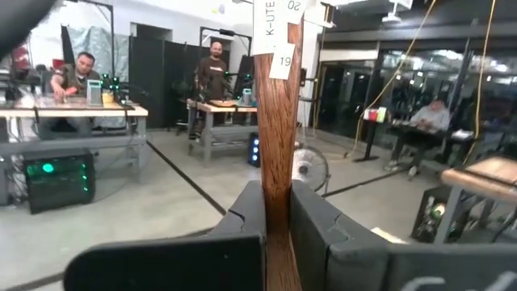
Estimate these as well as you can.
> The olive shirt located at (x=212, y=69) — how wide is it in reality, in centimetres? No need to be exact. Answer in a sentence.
I'd estimate 35 cm.
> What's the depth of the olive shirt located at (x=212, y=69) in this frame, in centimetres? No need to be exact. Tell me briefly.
Close to 355 cm.
